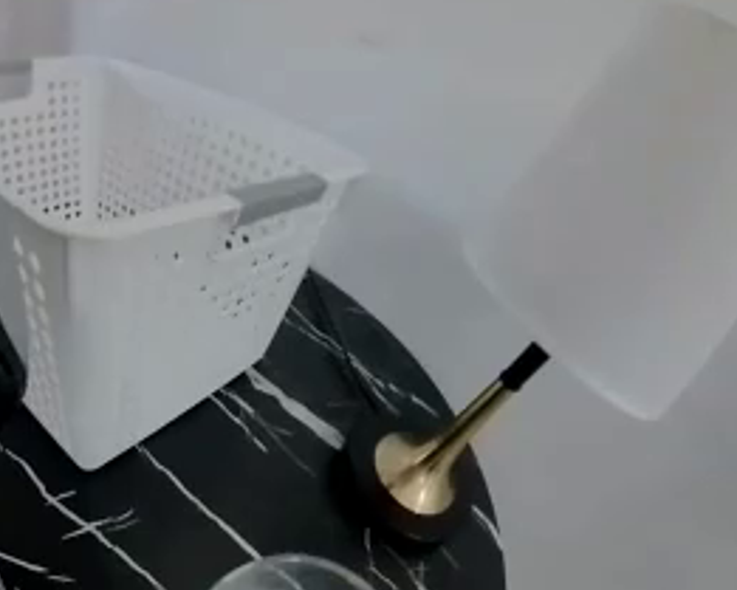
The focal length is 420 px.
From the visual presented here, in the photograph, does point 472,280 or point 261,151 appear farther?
point 472,280

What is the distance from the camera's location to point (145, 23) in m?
0.678

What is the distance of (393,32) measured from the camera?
19.26 inches

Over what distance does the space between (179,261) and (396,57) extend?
1.365ft

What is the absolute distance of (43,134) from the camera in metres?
0.377

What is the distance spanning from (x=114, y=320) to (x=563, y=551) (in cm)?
56.1

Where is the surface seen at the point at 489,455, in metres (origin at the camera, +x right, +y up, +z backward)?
(0.155, -0.185, -0.517)

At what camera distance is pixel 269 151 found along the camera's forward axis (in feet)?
1.194

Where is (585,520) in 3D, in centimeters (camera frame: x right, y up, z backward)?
(26.9, -23.9, -46.7)

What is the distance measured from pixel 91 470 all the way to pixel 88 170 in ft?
1.243

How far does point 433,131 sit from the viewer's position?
1.635 ft

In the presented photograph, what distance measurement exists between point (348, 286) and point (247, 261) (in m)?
0.355

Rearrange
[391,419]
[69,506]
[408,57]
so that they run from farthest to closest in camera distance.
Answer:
1. [408,57]
2. [391,419]
3. [69,506]

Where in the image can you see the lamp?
(656, 207)

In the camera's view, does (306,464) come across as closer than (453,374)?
Yes

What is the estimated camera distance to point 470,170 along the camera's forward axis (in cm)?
48.9

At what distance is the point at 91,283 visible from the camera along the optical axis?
0.148 meters

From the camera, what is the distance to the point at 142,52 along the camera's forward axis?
703 mm
